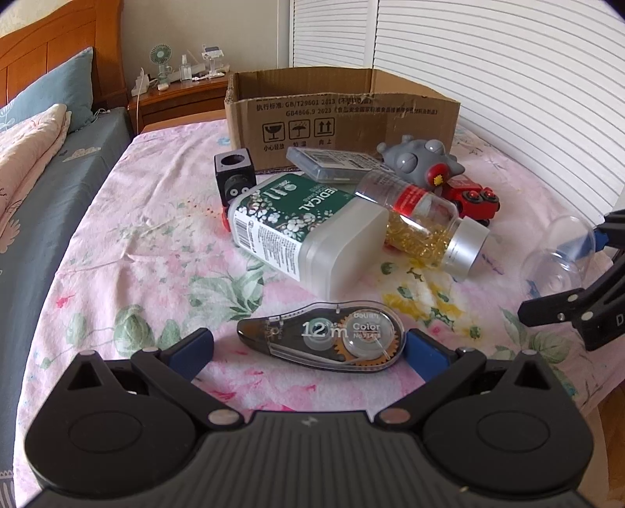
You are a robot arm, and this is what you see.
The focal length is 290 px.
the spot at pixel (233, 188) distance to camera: 18.7 cm.
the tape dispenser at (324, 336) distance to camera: 14.4 cm.
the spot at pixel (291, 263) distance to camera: 15.8 cm.
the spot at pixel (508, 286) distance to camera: 18.0 cm.
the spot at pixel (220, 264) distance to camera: 19.3 cm.
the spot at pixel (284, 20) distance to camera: 111.3 cm.
